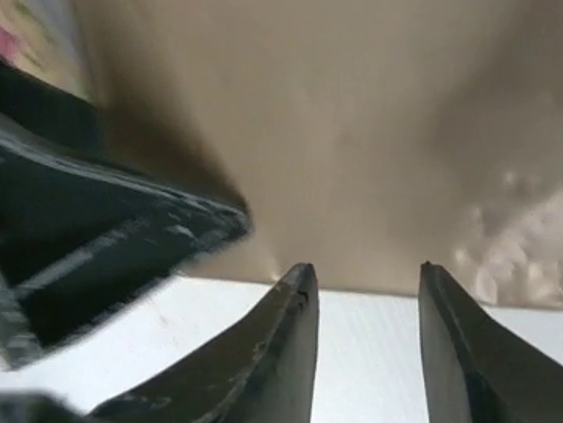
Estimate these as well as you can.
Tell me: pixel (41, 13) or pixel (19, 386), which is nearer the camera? pixel (41, 13)
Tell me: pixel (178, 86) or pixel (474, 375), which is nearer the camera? pixel (474, 375)
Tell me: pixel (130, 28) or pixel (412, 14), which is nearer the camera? pixel (412, 14)
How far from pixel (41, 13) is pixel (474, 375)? roughly 306 millimeters
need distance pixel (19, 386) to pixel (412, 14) roughly 414 millimeters
